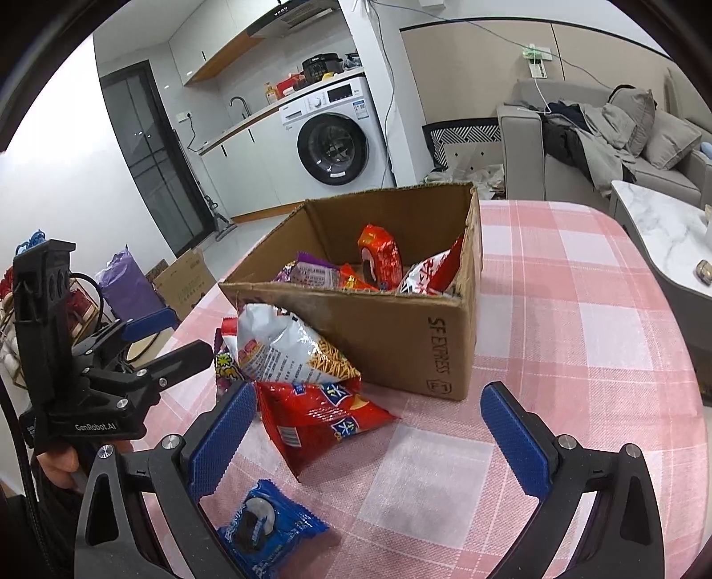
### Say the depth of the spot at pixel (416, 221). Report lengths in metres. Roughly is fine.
Around 0.28m.

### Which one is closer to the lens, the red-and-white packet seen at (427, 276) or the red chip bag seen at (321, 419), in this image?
The red chip bag.

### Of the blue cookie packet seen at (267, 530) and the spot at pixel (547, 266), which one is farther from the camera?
The spot at pixel (547, 266).

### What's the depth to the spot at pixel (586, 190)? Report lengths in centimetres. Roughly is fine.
Around 105cm.

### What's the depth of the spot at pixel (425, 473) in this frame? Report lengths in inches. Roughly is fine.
Around 7in.

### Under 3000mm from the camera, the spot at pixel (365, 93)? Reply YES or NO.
YES.

